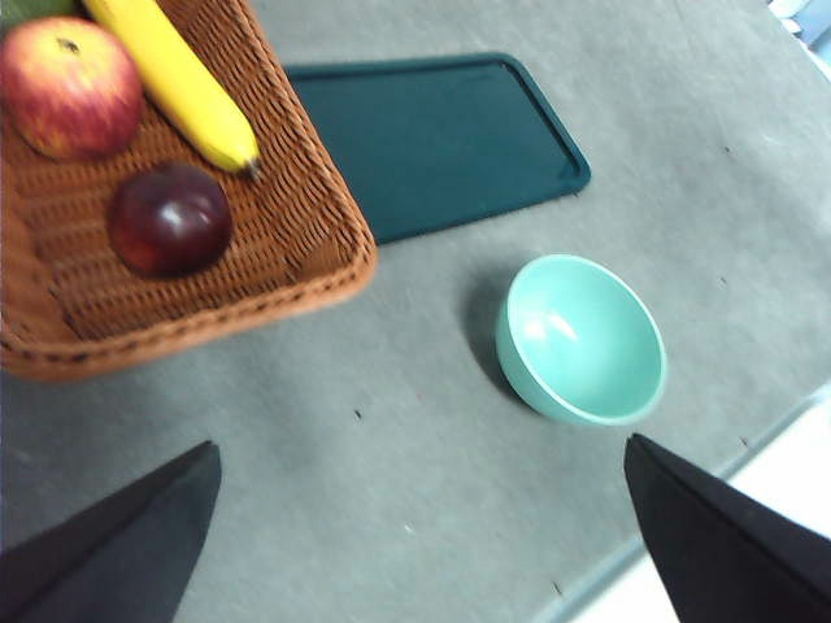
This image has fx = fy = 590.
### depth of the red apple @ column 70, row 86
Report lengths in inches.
12.0 in

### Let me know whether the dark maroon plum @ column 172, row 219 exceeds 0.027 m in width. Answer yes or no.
yes

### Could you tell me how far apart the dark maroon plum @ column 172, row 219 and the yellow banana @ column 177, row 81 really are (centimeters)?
11.5 cm

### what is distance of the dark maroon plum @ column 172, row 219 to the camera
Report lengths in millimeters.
298 mm

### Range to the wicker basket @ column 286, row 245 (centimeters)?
37.9 cm

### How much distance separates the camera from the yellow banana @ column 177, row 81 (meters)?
0.359 m

